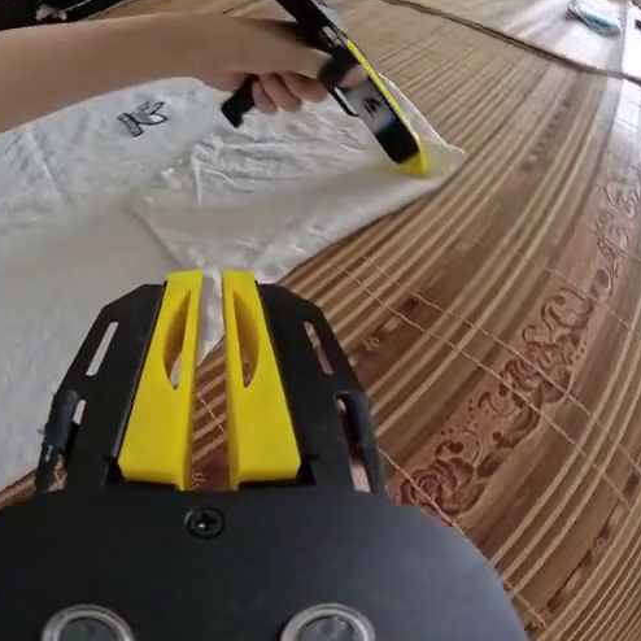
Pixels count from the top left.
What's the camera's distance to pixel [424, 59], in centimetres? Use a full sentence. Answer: In camera coordinates, pixel [424, 59] has a depth of 48.9 centimetres.
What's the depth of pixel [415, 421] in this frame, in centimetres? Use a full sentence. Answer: Measured from the camera, pixel [415, 421] is 25.1 centimetres away.
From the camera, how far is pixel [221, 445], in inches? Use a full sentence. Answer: Pixel [221, 445] is at a depth of 9.4 inches.
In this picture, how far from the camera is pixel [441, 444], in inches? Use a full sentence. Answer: The estimated depth of pixel [441, 444] from the camera is 9.4 inches.
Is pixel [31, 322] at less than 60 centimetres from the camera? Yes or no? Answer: yes
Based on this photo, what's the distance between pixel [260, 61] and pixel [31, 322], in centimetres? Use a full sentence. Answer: The direct distance between pixel [260, 61] and pixel [31, 322] works out to 32.9 centimetres.
